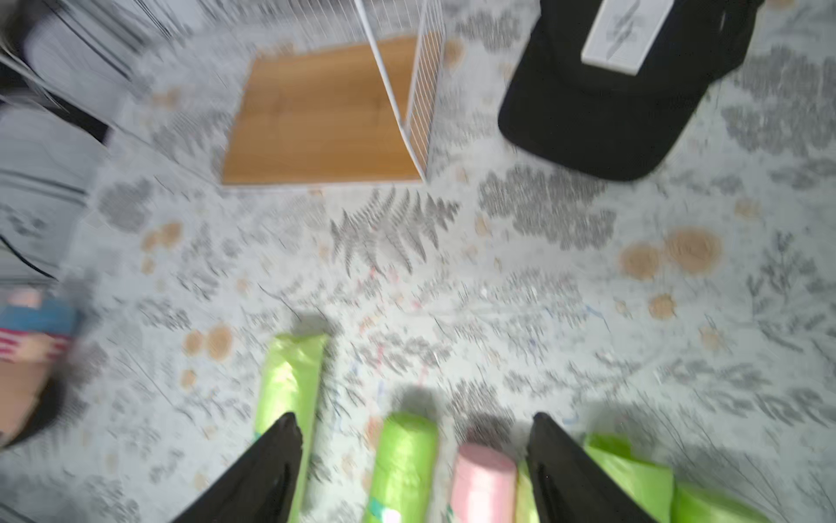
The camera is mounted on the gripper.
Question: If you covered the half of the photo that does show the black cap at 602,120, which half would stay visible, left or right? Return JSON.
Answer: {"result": "left"}

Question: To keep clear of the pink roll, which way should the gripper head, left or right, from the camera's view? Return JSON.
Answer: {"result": "left"}

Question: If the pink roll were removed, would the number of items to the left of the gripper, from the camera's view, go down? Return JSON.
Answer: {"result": "no"}

